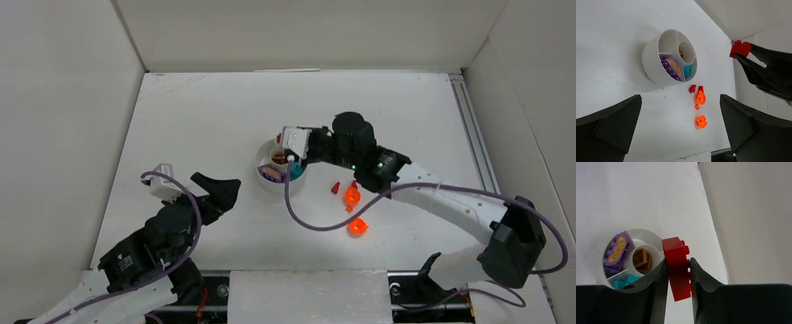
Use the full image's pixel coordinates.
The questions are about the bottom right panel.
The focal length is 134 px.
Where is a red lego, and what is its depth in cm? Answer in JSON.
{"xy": [676, 263], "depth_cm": 13.1}
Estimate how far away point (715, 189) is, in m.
0.658
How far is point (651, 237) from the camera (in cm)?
32.6
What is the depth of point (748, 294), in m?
0.032
